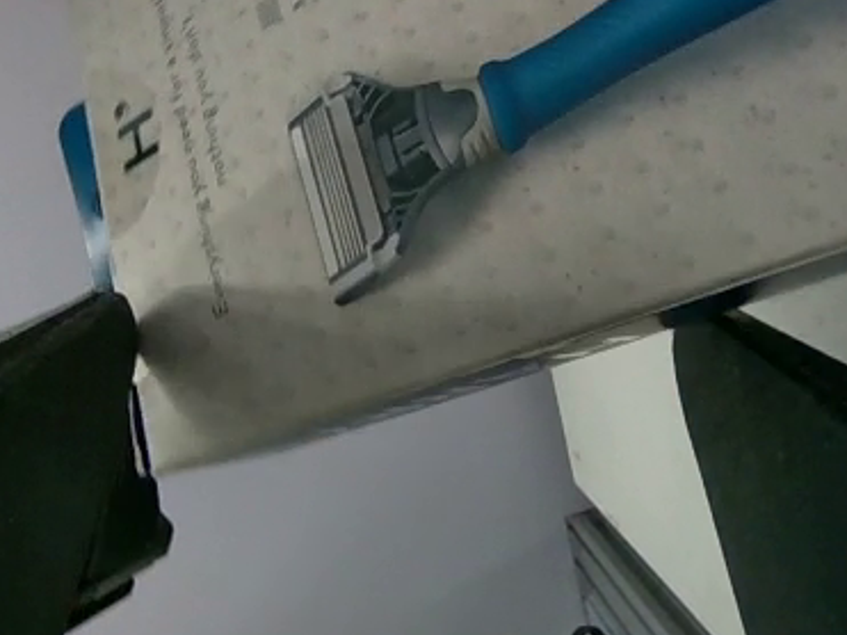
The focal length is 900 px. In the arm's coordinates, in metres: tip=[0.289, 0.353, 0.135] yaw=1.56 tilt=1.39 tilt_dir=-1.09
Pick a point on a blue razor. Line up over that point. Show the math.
Blue razor: pixel (377, 147)
Going straight down, the gripper lands at: (388, 304)
Error right in the picture ≈ -0.019 m
Error up in the picture ≈ 0.027 m
Picture right, in the arm's axes = (cos(yaw), sin(yaw)) = (cos(1.56), sin(1.56)) = (0.011, 1.000)
Picture up, in the arm's axes = (-sin(yaw), cos(yaw)) = (-1.000, 0.011)
Move = error right * picture right + error up * picture up = -0.019 * (0.011, 1.000) + 0.027 * (-1.000, 0.011) = (-0.027, -0.019) m
Goal = tip + move = (0.289, 0.353) + (-0.027, -0.019) = (0.262, 0.334) m
Distance to move = sqrt((-0.027)^2 + (-0.019)^2) = 0.033 m
Lined up to begin with (within 0.02 m)? 0.033 >= 0.02, so no
